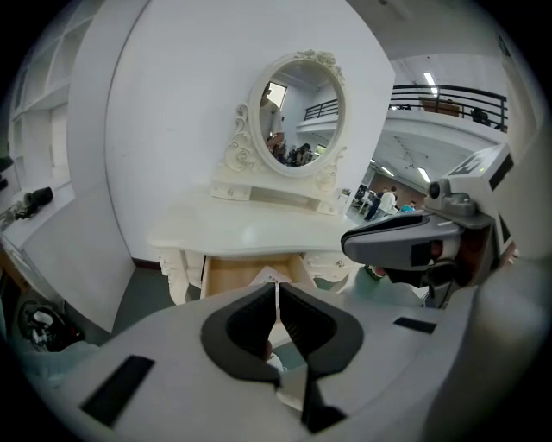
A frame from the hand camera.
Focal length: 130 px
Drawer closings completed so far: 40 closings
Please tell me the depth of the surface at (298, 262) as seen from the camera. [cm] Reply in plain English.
The range from the camera to the surface at (298, 262) is 44.5 centimetres.
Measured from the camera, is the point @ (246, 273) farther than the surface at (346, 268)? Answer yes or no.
No
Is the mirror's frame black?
No, the mirror's frame is white.
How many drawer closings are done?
40 closings
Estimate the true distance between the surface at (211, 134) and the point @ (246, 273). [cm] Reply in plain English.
The straight-line distance between the surface at (211, 134) and the point @ (246, 273) is 60.0 centimetres.
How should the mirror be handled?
Gently, to avoid cracking it.
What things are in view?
A white dressing table with an oval mirror, an open drawer, white shelves, a black railing, people in the background and gripper jaws.
